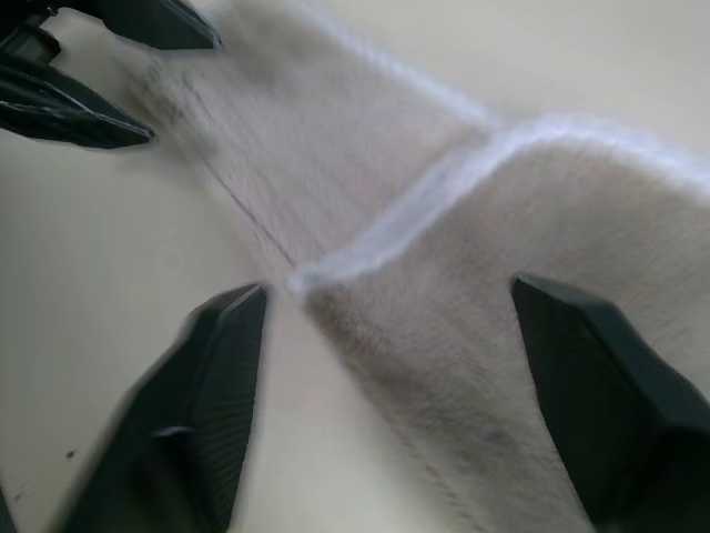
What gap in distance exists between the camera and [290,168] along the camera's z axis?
0.612 ft

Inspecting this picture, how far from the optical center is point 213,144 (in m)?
0.204

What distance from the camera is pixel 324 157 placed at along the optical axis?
185 mm

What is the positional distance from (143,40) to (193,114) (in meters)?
0.043

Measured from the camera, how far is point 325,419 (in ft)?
0.414

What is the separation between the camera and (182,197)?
193mm

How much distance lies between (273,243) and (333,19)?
0.463 ft

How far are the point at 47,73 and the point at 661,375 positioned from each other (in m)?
0.176

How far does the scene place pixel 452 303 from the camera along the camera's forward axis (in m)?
0.134

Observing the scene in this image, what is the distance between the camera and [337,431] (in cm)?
12.5

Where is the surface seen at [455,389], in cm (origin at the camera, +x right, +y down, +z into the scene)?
(3.0, 3.4, 12.2)

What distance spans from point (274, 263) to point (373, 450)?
0.074 meters

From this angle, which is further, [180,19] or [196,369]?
[180,19]

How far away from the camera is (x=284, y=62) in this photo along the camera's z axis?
22.1cm

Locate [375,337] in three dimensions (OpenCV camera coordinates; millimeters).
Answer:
(8, 22, 134)

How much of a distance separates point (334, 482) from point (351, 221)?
3.42 inches

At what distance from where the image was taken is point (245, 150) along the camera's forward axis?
198 millimetres

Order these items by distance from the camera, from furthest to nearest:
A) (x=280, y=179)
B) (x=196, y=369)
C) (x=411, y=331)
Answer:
(x=280, y=179) → (x=411, y=331) → (x=196, y=369)

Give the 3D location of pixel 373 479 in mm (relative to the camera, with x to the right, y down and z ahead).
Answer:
(7, 58, 119)

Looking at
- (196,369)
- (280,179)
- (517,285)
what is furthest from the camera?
(280,179)

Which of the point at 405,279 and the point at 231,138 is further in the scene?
the point at 231,138

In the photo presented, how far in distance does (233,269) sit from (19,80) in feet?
0.293

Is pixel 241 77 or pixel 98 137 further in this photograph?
pixel 241 77
